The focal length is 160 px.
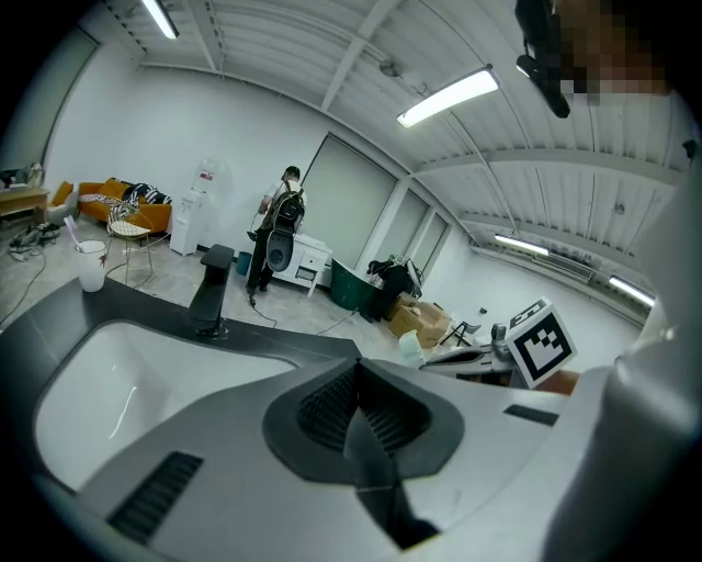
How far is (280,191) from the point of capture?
1.603m

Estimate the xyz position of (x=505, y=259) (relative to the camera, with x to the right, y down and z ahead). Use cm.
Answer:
(382.8, -47.8, 332.5)

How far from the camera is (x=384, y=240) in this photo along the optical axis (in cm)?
333.4

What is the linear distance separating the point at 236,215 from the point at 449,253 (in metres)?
4.683

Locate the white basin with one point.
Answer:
[110, 384]

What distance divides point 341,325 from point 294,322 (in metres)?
0.663

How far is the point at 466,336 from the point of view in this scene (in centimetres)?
322.3

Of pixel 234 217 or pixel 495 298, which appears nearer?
pixel 234 217

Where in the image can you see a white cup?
[91, 265]

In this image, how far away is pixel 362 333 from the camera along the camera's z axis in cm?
220.7

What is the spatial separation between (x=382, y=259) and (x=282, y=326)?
2.478 m

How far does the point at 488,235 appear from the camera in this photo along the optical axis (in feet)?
11.741

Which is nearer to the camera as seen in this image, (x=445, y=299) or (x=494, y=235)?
(x=494, y=235)

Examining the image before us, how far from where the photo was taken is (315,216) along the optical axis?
267.8 cm

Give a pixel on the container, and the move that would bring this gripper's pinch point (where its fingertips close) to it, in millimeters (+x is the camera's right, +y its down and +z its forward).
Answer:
(409, 348), offset (76, 53, 123)

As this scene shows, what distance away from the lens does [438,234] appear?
3879 mm

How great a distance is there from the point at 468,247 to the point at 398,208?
2.702 metres

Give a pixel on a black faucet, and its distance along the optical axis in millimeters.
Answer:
(211, 288), 226 millimeters

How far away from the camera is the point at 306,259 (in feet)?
7.471

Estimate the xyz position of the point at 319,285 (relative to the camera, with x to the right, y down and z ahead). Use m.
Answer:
(-0.640, 0.140, 3.016)

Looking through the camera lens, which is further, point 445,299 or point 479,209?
point 445,299
